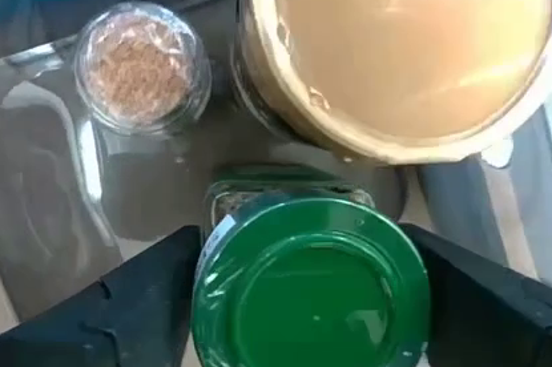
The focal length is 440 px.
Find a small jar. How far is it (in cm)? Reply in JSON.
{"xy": [141, 63], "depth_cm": 11.8}
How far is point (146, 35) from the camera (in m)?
0.117
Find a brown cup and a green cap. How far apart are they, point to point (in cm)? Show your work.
Brown cup: pixel (409, 36), depth ≈ 7.3 cm
Green cap: pixel (311, 286), depth ≈ 7.6 cm
Offset in the image plane ≈ 4.6 cm
Depth offset = 7.6 − 7.3 = 0.3 cm
Total distance = √(offset in the image plane² + depth offset²) = √(4.6² + 0.3²) = 4.6 cm
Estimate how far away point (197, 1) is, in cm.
17.4
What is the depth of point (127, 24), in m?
0.118
